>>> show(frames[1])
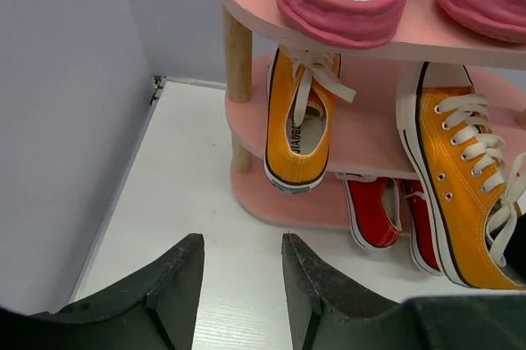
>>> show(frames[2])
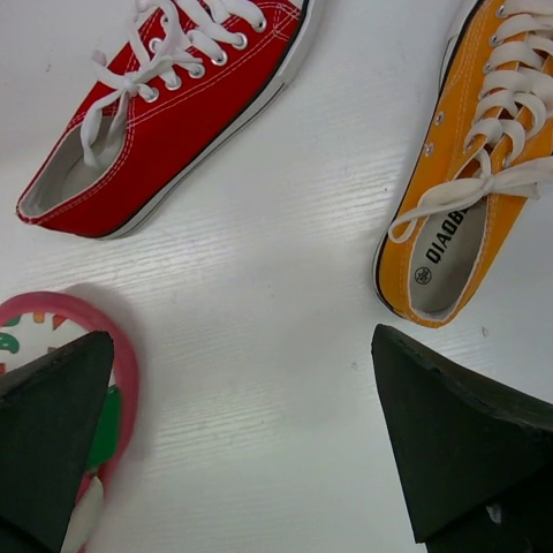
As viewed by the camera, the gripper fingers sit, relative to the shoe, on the left.
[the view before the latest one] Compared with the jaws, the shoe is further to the right in the image.
